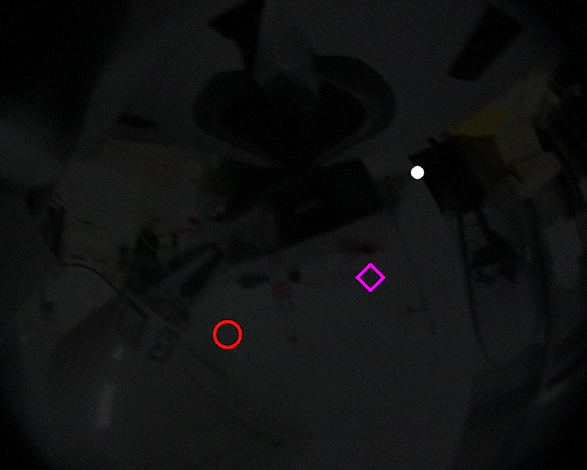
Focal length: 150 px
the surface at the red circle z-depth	153.6 cm
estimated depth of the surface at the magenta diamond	80.4 cm
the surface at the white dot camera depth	71.9 cm
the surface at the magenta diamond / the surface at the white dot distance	73.7 cm
